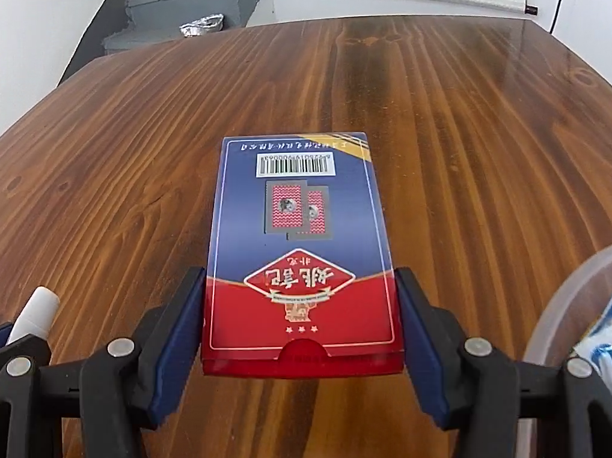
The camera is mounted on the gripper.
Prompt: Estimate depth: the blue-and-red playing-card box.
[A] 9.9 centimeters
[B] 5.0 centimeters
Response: A

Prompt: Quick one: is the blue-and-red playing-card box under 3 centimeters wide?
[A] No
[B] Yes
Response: A

